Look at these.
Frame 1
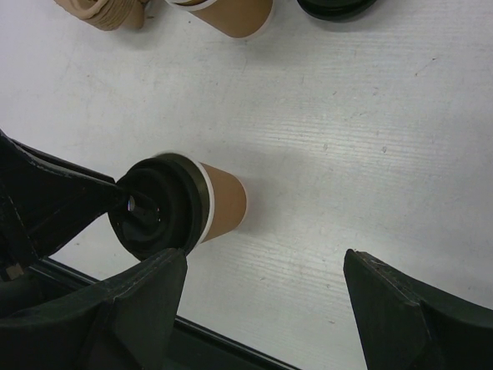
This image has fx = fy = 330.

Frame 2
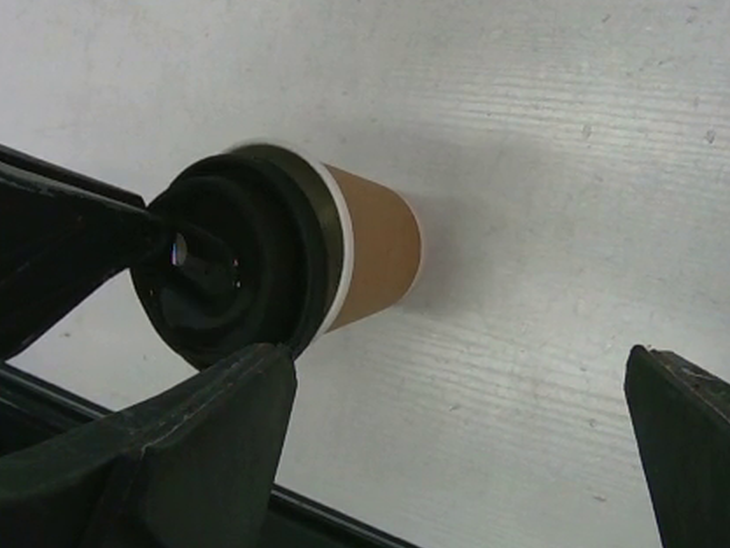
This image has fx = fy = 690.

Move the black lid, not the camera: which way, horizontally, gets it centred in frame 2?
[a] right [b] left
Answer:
a
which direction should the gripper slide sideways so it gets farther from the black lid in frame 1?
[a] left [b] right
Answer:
b
